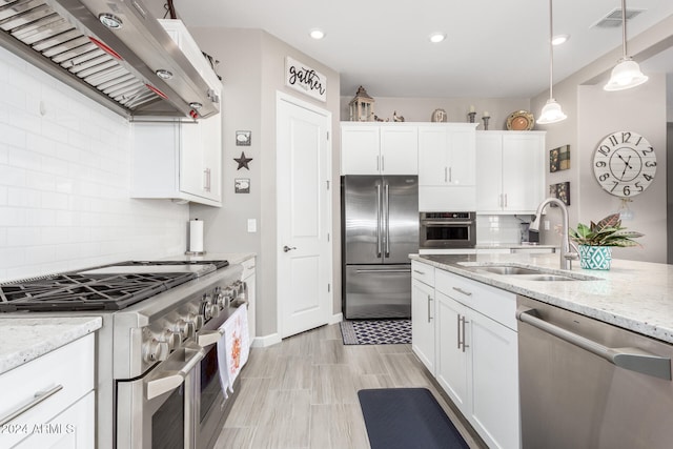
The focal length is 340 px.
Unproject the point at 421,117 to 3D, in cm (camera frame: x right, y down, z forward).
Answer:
(124, -158, 499)

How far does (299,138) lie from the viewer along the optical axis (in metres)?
3.57

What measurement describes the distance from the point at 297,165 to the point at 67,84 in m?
2.17

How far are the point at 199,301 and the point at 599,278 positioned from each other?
1.66 m

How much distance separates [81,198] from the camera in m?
1.63

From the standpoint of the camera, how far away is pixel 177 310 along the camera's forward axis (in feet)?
3.62

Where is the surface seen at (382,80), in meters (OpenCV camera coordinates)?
(0.59, -1.85, 4.37)

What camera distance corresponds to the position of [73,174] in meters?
1.57

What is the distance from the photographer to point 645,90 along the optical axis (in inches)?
158

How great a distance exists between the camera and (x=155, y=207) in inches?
95.4

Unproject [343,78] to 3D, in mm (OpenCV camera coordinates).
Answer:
(87, -1853, 4305)

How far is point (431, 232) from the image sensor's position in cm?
433

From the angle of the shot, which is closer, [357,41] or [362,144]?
[357,41]

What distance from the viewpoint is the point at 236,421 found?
1952 millimetres

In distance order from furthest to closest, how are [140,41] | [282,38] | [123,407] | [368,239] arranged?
[368,239]
[282,38]
[140,41]
[123,407]

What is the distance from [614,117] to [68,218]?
529cm

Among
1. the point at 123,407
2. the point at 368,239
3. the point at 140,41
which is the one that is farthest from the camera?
the point at 368,239

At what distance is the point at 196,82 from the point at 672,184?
23.5 feet

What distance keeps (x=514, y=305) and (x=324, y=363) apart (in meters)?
1.83

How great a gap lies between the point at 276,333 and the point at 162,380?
93.9 inches

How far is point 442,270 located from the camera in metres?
2.17

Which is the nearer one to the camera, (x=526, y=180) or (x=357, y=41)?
(x=357, y=41)
